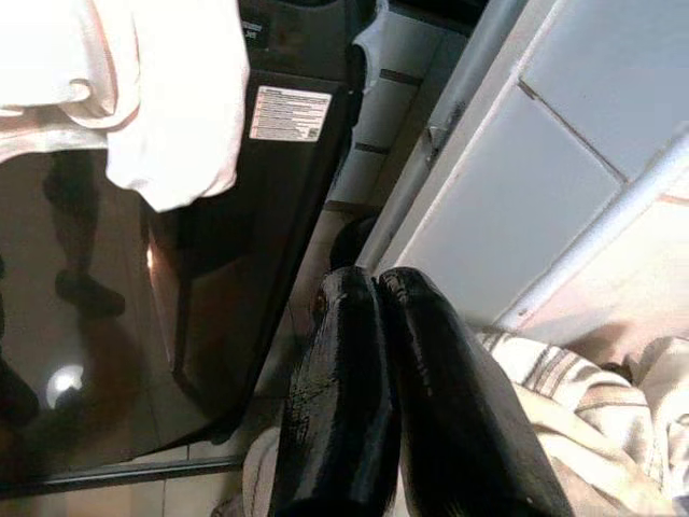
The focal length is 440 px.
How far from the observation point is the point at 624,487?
0.689 feet

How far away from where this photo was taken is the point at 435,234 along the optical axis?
1.271 feet

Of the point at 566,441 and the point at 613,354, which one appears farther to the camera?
the point at 613,354

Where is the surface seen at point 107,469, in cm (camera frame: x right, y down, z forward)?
(-39.6, 36.4, 72.6)

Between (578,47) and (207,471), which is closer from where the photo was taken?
(578,47)

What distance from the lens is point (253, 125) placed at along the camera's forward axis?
325 mm

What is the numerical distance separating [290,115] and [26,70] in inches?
6.36

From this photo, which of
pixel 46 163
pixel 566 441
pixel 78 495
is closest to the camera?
pixel 566 441

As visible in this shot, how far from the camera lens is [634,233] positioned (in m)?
0.24

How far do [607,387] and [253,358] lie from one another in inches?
18.35

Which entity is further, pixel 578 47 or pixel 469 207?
pixel 469 207

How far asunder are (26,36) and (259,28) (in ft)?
0.42

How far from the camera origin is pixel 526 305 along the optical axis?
12.06 inches

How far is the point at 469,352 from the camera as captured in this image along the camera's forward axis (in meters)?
0.07

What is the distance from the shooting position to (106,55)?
0.23 meters

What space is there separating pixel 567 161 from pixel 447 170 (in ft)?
0.33

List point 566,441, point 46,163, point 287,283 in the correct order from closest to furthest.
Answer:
point 566,441 < point 46,163 < point 287,283

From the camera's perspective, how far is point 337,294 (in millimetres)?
83

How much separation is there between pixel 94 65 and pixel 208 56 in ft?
0.20

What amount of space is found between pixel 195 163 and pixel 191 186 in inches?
0.69

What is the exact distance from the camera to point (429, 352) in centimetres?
6.5

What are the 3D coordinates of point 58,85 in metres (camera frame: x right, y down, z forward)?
(-0.146, -0.085, 0.222)

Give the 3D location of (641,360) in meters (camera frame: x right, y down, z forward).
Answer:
(0.217, 0.079, 0.314)
